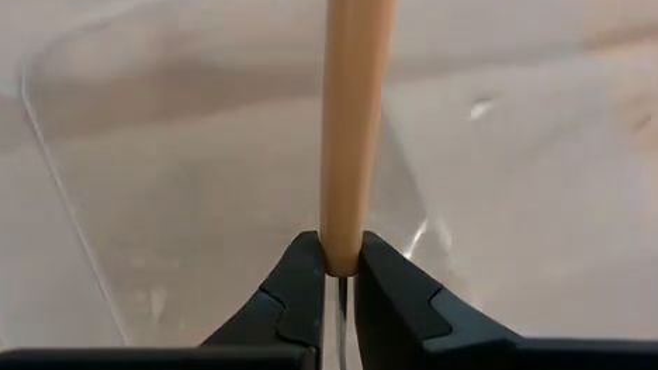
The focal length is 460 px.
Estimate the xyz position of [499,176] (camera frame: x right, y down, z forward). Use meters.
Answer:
(0.066, -0.003, 0.182)

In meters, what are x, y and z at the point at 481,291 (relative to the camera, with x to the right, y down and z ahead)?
(0.058, 0.041, 0.179)

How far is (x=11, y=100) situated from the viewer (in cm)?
14.2

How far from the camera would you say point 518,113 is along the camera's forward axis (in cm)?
18.4

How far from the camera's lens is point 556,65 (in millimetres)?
189

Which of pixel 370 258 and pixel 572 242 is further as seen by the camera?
pixel 572 242

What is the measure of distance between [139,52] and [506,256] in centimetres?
15.5

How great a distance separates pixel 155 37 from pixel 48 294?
9.4cm

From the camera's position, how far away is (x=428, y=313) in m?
0.07

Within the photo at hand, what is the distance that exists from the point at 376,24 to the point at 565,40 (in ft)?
0.49

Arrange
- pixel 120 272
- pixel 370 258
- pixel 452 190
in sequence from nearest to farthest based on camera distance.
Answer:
pixel 370 258, pixel 120 272, pixel 452 190

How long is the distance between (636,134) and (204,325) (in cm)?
18.8

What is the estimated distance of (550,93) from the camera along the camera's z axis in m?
0.19

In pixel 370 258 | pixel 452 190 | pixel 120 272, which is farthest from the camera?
pixel 452 190

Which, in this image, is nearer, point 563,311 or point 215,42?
point 215,42

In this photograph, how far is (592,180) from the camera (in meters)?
0.19

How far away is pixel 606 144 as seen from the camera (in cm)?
19.3

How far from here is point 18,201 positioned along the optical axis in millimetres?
142

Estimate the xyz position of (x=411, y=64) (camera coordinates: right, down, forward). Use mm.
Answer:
(31, -46, 175)

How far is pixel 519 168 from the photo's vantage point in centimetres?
18.4

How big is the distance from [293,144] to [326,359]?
0.256 ft

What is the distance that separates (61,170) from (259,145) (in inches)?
2.64

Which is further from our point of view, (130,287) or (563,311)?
(563,311)
